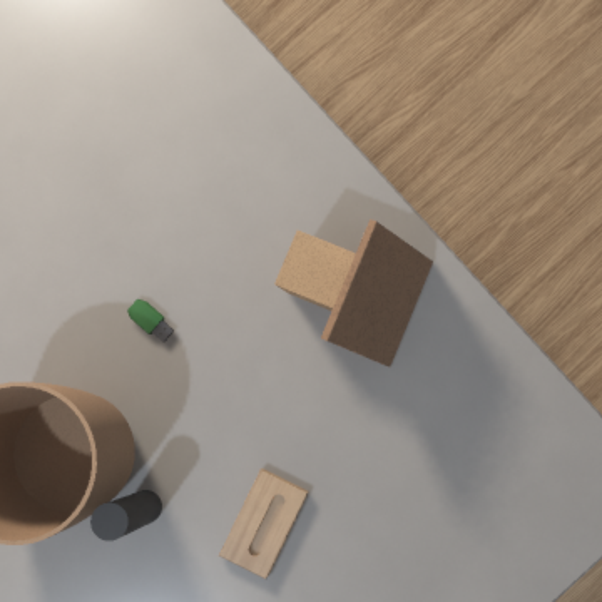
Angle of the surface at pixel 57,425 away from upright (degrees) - 90 degrees
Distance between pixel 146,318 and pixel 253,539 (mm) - 186 mm
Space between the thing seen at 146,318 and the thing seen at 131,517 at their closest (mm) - 113 mm
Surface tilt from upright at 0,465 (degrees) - 5 degrees
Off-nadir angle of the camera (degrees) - 9 degrees
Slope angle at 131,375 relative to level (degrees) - 0 degrees
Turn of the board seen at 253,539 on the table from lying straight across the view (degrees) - 64 degrees
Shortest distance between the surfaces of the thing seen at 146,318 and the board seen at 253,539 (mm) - 123 mm
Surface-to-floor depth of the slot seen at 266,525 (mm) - 5 mm
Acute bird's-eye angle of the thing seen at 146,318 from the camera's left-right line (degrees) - 41 degrees
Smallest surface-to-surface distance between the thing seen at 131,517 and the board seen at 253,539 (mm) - 55 mm
